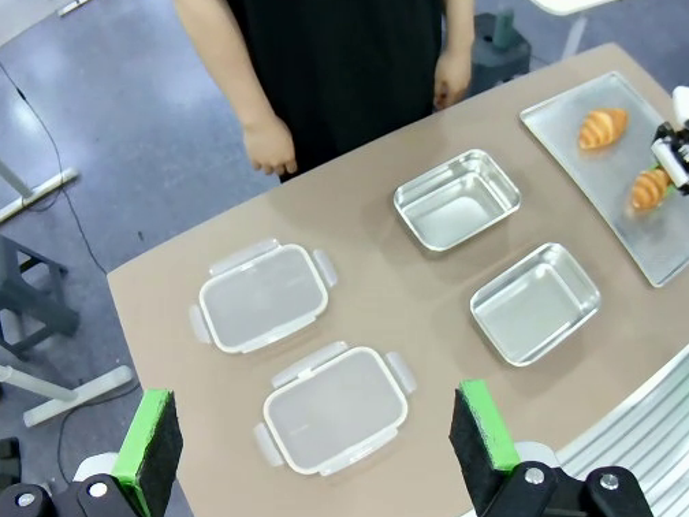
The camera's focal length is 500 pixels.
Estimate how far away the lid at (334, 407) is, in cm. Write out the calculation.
True size: about 19.2 cm
Edges: (275, 440), (393, 376)
Size in the image = sqrt((393 - 275)^2 + (440 - 376)^2) = 134 px
Depth = focal length * true size / size in the image = 500 * 19.2 / 134 = 71.6 cm
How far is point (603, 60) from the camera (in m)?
0.911
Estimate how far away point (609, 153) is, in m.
0.809
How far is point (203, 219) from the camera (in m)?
1.881
